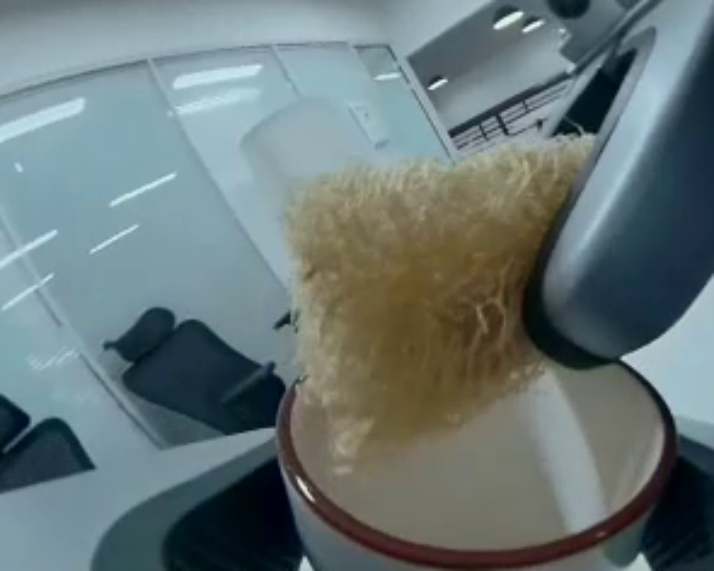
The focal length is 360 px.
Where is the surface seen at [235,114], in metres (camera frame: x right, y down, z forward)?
(-0.861, -1.121, 2.372)

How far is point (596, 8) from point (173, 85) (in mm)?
2626

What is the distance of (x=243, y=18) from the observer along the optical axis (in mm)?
2575

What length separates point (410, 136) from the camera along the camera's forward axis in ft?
12.274

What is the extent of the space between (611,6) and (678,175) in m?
0.088

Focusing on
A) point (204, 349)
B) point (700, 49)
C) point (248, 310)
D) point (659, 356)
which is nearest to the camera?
point (700, 49)

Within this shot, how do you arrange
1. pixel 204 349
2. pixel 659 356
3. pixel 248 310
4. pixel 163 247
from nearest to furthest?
1. pixel 659 356
2. pixel 204 349
3. pixel 163 247
4. pixel 248 310

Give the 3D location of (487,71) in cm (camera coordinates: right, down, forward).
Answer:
(175.7, -311.8, 449.9)

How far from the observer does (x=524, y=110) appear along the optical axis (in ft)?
13.381

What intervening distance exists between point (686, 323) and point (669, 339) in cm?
3.0

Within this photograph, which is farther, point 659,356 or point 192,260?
point 192,260

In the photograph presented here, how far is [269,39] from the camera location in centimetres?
270.3

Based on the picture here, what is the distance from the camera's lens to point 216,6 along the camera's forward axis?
2426 millimetres

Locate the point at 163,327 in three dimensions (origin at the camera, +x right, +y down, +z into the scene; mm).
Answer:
(-842, 189, 1595)

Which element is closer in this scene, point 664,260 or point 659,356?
point 664,260

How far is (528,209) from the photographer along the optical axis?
0.193 feet

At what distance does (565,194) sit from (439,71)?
19.024 feet

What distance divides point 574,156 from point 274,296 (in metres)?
2.292

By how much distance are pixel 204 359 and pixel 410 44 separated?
4328 millimetres

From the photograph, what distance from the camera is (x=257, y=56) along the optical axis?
2.591m

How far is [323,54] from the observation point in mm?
3110

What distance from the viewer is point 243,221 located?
2258 mm

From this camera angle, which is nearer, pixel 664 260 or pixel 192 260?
pixel 664 260
